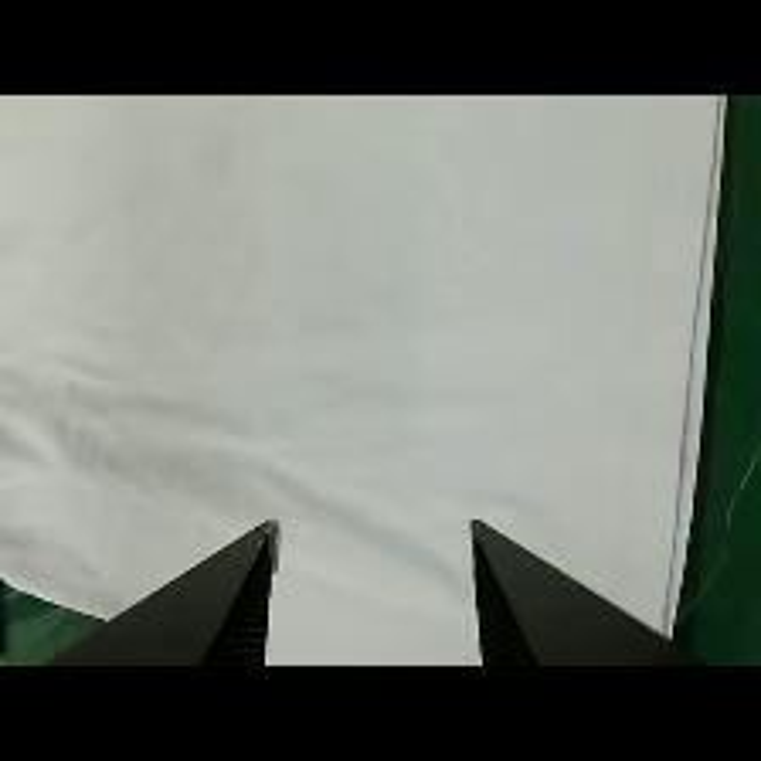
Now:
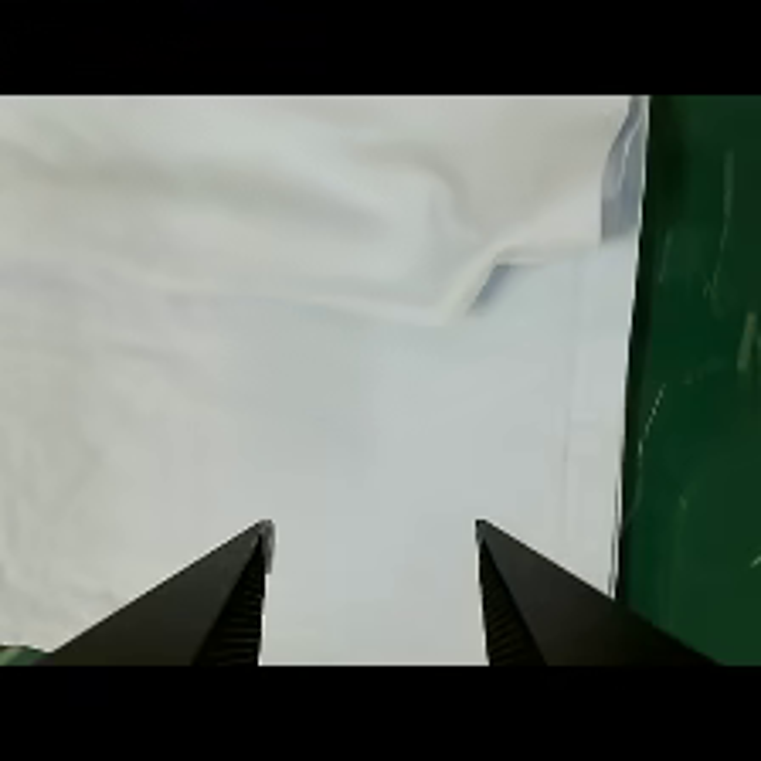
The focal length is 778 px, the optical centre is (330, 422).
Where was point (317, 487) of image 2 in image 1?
[412, 562]
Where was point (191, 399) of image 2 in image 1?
[303, 463]
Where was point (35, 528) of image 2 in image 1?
[140, 558]
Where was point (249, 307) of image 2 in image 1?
[369, 387]
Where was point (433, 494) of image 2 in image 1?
hidden
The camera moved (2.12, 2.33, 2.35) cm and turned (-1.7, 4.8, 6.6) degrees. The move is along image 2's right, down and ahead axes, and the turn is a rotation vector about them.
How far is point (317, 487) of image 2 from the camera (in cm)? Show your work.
In image 1: (412, 562)
Lens distortion: small
Without the rotation = (412, 562) rotated by (1.7, -4.8, -6.6) degrees = (360, 531)
Disparity in y = 531 - 487 = 44 px
Pixels from centre = 531 - 422 = 109 px
Depth = (focal length * move down - pixels from centre * move ahead) / disparity = (778 * 2.33 - 109 * 2.35) / 44 = (1812.74 - 256.15) / 44 = 1556.59 / 44 = 35.4 cm
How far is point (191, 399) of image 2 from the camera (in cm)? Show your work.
In image 1: (303, 463)
Lens distortion: small
Without the rotation = (303, 463) rotated by (1.7, -4.8, -6.6) degrees = (241, 447)
Disparity in x = 241 - 191 = 50 px
Pixels from centre = 241 - 330 = -89 px
Depth = (focal length * move right - pixels from centre * move ahead) / disparity = (778 * 2.12 - (-89) * 2.35) / 50 = (1649.36 - (-209.15)) / 50 = 1858.51 / 50 = 37.2 cm
